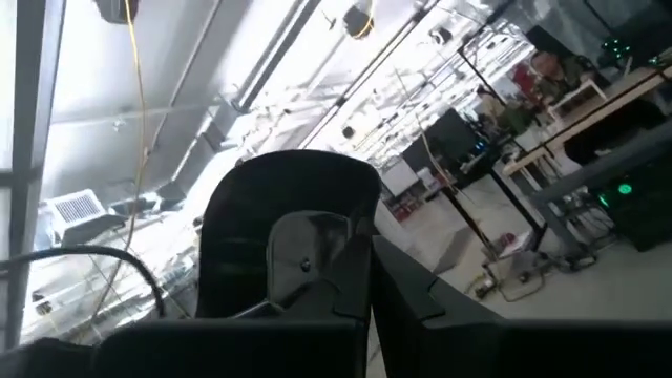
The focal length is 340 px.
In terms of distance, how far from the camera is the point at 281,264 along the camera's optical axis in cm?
12.1

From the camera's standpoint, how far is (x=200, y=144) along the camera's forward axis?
3862mm

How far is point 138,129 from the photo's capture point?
3.04 metres

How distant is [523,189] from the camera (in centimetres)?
295.7

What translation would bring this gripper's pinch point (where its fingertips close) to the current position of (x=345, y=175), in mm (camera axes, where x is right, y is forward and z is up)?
(-8, 7, 25)

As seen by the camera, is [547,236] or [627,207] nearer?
[627,207]

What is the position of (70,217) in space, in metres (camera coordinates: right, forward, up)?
(-2.301, 2.934, -0.203)

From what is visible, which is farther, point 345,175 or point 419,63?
point 419,63

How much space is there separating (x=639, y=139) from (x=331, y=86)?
9.961 feet

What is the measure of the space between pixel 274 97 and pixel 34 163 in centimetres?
260.8

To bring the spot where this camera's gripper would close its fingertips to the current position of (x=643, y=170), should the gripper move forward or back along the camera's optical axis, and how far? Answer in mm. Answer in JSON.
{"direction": "forward", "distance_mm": 2101}

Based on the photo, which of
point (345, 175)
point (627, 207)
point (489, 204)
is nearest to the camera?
point (345, 175)

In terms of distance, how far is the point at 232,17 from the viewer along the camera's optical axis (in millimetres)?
2757

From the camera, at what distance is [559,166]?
2756 mm

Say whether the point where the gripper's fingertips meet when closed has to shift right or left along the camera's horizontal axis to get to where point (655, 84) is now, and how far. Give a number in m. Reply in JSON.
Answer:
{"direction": "right", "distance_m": 2.003}

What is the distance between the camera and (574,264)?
2736mm

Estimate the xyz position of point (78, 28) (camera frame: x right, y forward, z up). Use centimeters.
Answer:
(-159.2, 208.9, 101.5)

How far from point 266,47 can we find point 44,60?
2207 mm

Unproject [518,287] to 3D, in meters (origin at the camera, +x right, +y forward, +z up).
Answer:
(1.621, 3.063, -0.834)

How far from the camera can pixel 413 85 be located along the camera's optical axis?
13.441 ft

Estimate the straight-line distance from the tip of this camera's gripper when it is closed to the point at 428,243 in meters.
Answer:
5.34

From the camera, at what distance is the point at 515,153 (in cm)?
299.4

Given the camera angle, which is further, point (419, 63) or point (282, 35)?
point (419, 63)

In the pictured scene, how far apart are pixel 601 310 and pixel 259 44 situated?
10.853 feet

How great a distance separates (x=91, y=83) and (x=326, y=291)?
303.8 cm

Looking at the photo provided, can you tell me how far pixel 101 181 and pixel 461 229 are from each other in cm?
449.0

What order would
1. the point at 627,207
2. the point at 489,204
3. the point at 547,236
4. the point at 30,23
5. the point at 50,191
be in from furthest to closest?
1. the point at 489,204
2. the point at 547,236
3. the point at 50,191
4. the point at 627,207
5. the point at 30,23
